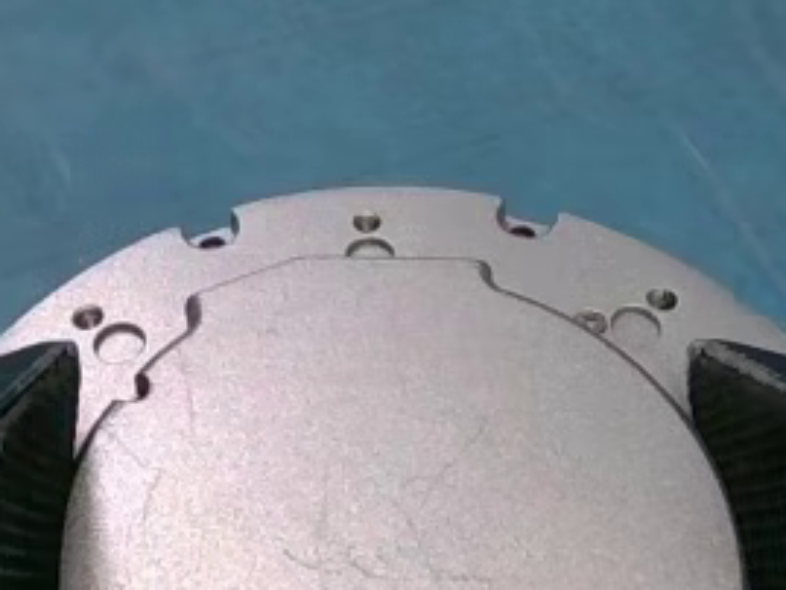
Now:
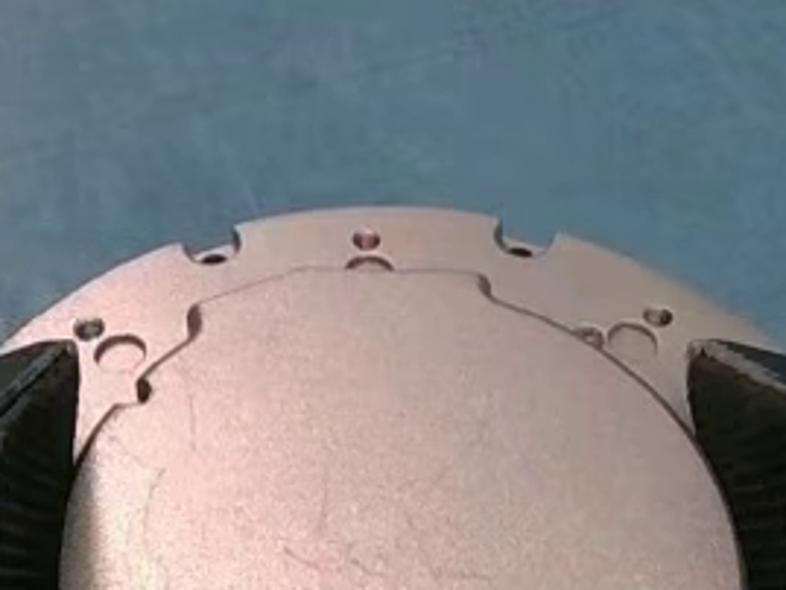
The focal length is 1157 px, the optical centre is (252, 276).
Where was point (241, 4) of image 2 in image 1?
out of view
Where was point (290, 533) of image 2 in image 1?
moved
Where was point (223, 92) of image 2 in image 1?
[52, 77]
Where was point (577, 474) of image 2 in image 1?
moved
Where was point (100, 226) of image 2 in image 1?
out of view
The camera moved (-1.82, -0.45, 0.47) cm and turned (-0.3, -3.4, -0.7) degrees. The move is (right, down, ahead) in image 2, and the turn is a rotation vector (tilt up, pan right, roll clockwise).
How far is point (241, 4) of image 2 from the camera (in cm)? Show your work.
Match in image 1: out of view, so can't triangulate
Estimated depth ≈ 22.6 cm
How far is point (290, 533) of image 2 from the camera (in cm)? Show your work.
Match in image 1: it moved, so can't triangulate
Estimated depth ≈ 8.9 cm
